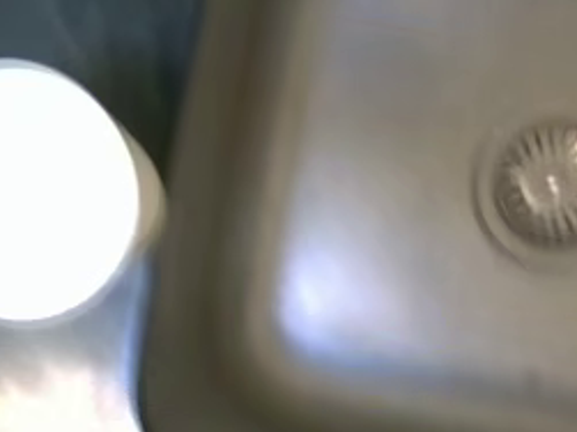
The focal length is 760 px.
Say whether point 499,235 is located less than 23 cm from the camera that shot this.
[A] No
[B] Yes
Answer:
[A]
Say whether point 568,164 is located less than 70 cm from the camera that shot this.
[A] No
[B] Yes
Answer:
[B]
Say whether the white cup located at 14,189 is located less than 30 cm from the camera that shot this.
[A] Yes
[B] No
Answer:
[A]
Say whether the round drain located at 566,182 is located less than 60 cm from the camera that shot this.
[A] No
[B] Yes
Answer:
[B]
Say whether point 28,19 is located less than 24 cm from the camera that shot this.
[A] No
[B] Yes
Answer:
[A]
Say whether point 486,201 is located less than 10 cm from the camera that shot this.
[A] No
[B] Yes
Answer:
[A]
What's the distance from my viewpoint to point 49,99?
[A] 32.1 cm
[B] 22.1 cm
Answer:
[B]
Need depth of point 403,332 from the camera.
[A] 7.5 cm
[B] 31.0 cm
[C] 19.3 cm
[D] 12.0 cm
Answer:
[B]
